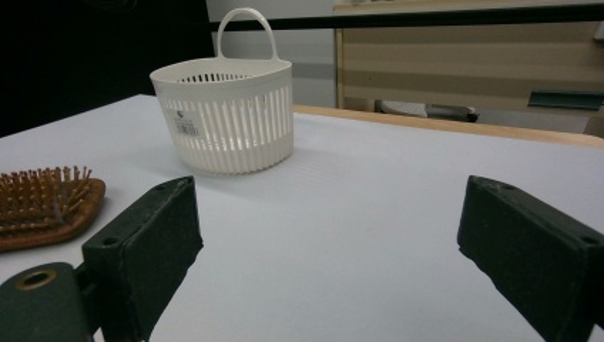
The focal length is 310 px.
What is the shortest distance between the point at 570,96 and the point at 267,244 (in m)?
1.411

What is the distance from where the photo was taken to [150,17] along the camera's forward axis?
57.07 inches

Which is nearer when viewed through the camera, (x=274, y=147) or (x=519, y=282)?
(x=519, y=282)

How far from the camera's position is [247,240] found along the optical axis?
0.784ft

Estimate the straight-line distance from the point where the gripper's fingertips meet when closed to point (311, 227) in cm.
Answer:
13.9

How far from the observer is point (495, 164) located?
0.309 meters

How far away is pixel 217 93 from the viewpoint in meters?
0.280

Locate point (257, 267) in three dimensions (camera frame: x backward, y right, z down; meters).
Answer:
(-0.213, -0.030, 0.066)

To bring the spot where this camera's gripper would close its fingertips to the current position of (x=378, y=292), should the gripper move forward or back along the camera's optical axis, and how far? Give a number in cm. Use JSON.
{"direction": "forward", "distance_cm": 7.6}

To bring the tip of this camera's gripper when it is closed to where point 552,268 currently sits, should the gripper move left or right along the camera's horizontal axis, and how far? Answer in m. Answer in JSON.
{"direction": "right", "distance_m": 0.046}

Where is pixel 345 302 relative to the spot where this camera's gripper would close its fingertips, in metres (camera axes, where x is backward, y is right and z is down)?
(-0.071, 0.017, 0.072)

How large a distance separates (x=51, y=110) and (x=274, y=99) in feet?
4.477

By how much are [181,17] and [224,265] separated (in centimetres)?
153.0

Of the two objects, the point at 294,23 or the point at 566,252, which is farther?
the point at 294,23

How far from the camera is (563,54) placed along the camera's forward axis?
109.3 cm

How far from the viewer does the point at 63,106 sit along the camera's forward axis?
49.98 inches

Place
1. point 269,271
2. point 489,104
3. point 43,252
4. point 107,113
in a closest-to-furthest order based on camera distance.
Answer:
1. point 269,271
2. point 43,252
3. point 107,113
4. point 489,104

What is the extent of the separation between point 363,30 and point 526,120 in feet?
2.891

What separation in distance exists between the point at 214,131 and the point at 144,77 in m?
1.454

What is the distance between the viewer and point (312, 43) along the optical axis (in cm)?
148.4

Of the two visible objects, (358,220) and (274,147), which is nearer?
(358,220)

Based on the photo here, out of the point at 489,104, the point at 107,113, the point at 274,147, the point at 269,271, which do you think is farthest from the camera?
the point at 489,104

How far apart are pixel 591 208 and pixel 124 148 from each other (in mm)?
502

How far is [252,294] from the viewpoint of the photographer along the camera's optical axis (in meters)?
0.193

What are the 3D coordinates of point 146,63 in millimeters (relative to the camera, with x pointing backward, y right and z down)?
(-1504, -758, -525)

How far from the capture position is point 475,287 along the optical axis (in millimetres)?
185

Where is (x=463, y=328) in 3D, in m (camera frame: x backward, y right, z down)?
(-0.164, 0.087, 0.084)
